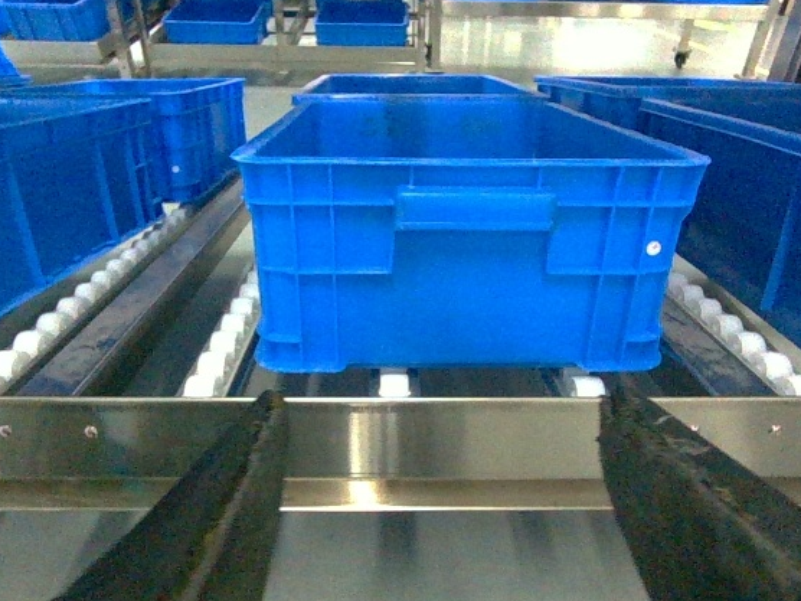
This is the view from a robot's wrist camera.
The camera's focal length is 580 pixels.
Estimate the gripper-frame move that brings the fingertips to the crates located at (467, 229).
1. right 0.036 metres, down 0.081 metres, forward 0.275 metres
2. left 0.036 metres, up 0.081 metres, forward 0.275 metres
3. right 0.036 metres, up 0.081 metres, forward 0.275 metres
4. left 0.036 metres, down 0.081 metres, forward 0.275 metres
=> 1.
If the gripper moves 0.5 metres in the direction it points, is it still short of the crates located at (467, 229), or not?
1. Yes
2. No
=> 2.
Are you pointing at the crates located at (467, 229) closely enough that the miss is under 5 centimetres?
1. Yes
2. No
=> 2.
